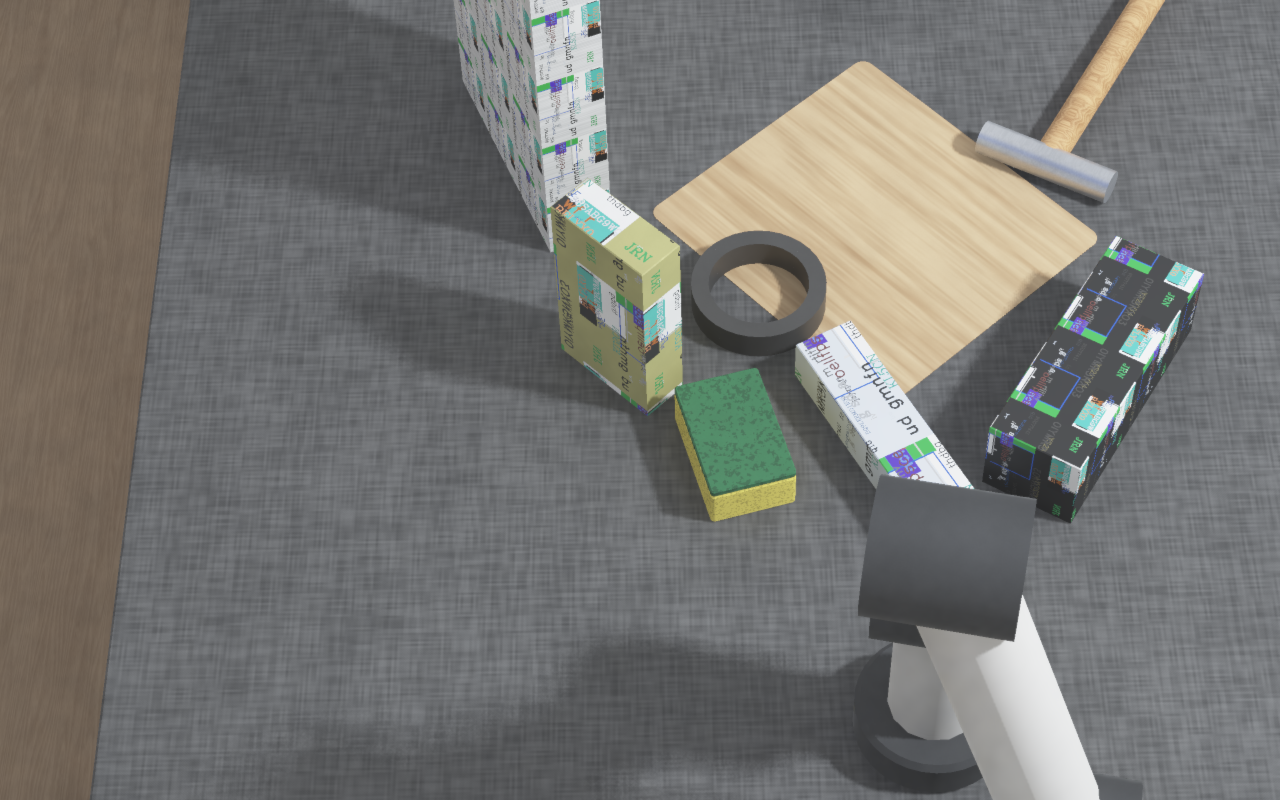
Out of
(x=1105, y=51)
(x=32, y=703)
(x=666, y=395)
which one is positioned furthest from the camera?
(x=32, y=703)

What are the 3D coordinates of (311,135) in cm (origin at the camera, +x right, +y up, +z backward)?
(-26.4, 21.3, -216.3)

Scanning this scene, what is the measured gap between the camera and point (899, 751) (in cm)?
178.6

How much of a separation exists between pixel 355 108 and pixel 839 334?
1.525ft

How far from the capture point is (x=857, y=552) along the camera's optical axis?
6.296ft

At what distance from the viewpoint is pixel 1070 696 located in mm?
1846

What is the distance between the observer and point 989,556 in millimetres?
1474

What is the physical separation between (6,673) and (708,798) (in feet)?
3.923

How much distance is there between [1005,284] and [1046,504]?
209 millimetres

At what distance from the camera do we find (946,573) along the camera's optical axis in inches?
58.17

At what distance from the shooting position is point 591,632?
1886 mm

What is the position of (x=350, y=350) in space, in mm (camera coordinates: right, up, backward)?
(-219, 37, -2036)

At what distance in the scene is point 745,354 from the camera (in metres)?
2.022

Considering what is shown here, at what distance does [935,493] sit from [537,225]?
0.675 meters

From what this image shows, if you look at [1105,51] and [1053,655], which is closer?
[1053,655]

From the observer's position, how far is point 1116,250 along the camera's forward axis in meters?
1.985

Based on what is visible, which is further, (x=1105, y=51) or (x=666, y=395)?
(x=1105, y=51)
